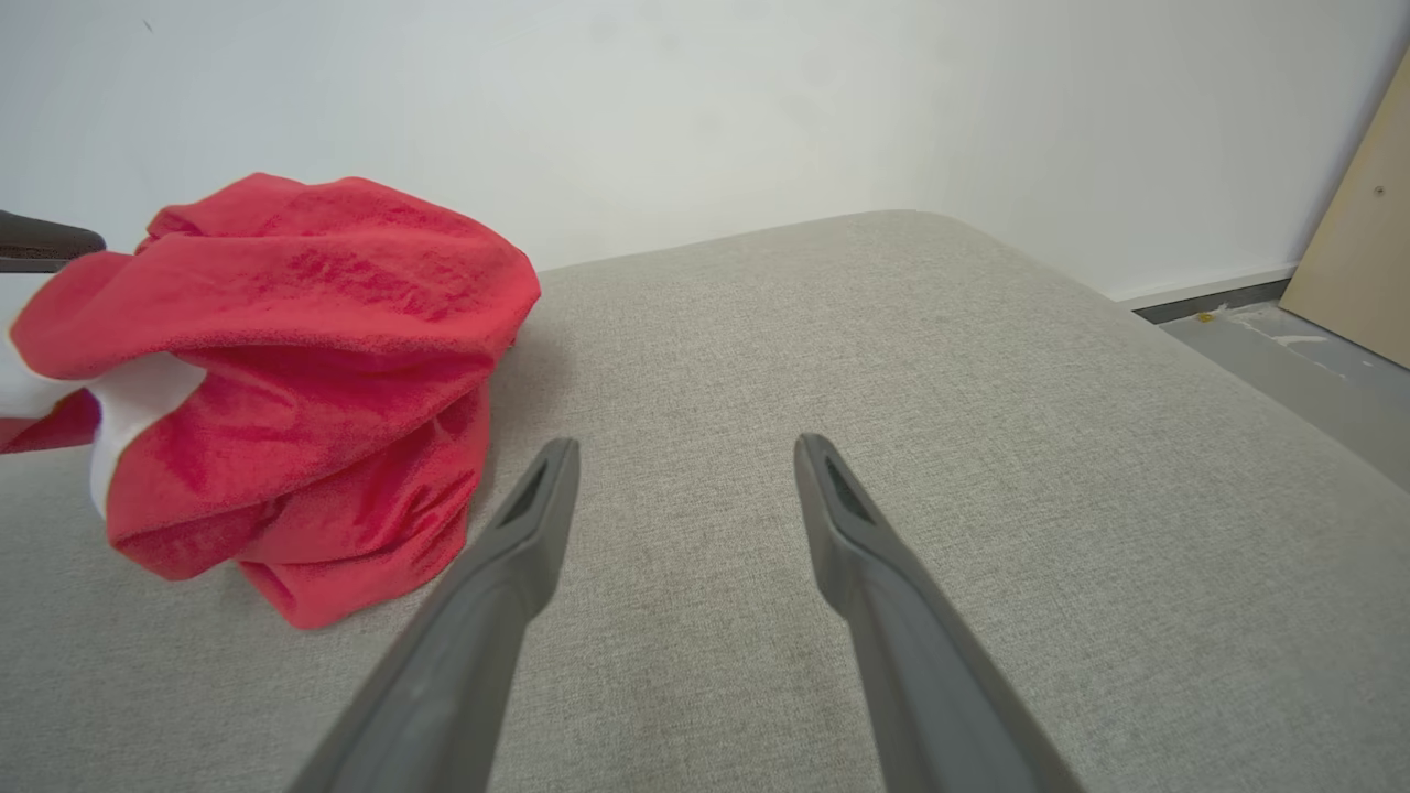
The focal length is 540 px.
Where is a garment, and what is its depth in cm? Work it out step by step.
Position in the image: (296, 362)
Endpoints: (183, 580), (331, 182)
Apparent size = sqrt((331 - 183)^2 + (580 - 182)^2) = 425 px
Physical size ≈ 15.7 cm
Depth = focal length * physical size / apparent size = 540 * 15.7 / 425 = 19.9 cm
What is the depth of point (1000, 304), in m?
0.332
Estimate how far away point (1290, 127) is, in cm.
72.0
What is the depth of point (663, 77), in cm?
56.6
